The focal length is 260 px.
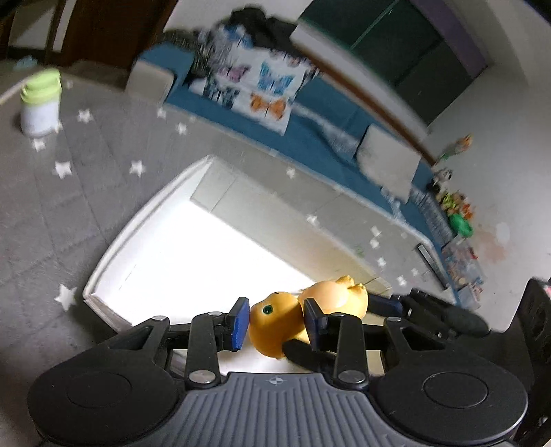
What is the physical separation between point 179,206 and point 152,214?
0.291 feet

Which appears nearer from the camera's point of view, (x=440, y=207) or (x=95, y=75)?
(x=95, y=75)

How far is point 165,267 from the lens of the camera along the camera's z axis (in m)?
0.23

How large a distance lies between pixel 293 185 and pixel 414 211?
1966 mm

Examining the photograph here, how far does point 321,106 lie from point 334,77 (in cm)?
43.6

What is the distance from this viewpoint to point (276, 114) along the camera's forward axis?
52.05 inches

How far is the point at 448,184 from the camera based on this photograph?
84.28 inches

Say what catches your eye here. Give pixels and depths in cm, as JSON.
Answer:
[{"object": "grey star-patterned worktop", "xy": [69, 192], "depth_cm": 20.3}, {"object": "white open-topped box", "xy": [144, 220], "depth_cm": 16.8}, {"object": "yellow rubber duck toy", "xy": [275, 326], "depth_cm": 15.5}]

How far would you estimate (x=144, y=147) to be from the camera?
11.88 inches

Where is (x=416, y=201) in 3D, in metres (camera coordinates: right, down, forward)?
(1.328, -0.385, 2.165)

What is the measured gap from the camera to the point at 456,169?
208.0cm

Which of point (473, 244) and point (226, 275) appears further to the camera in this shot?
point (473, 244)

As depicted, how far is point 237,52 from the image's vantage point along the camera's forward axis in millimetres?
1089

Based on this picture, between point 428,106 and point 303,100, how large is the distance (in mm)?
1827

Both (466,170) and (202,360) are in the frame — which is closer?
(202,360)

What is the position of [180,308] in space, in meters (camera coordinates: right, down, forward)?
(-0.087, 0.060, 0.215)

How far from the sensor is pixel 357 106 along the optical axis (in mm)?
1644

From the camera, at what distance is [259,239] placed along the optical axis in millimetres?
307
